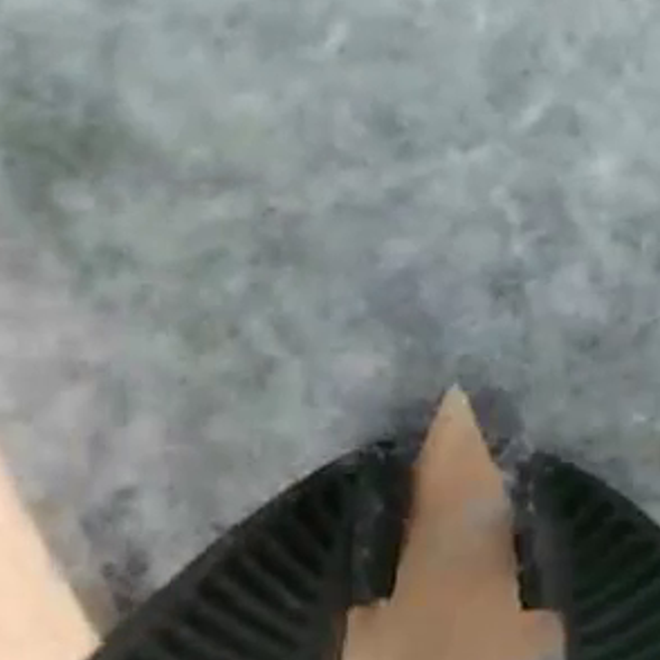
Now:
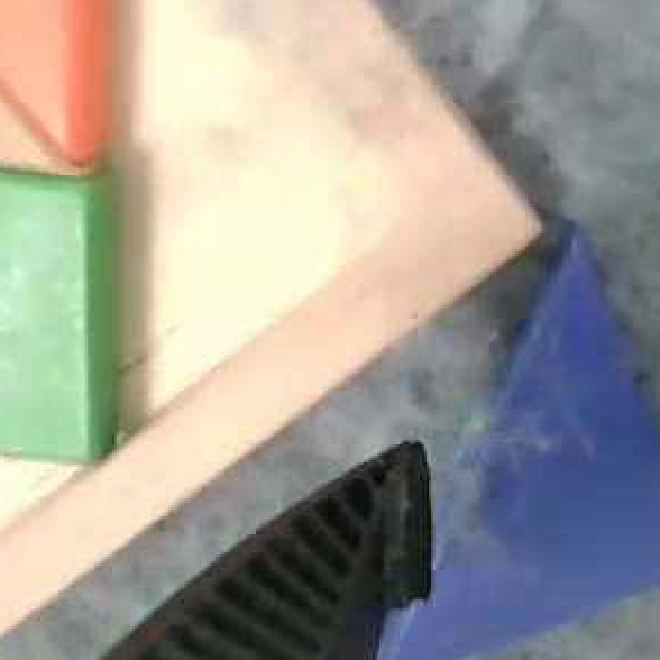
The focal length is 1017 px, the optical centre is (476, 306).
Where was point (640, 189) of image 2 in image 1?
hidden
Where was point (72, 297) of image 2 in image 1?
out of view
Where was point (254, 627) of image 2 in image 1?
on the gripper
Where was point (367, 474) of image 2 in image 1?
on the gripper
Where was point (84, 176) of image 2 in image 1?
out of view
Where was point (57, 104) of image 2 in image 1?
out of view
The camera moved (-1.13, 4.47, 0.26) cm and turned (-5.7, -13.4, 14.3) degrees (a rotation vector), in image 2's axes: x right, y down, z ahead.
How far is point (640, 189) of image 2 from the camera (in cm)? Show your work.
Match in image 1: hidden, so can't triangulate
Estimated depth ≈ 13.1 cm
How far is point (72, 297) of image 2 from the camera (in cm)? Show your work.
Match in image 1: out of view, so can't triangulate
Estimated depth ≈ 12.8 cm
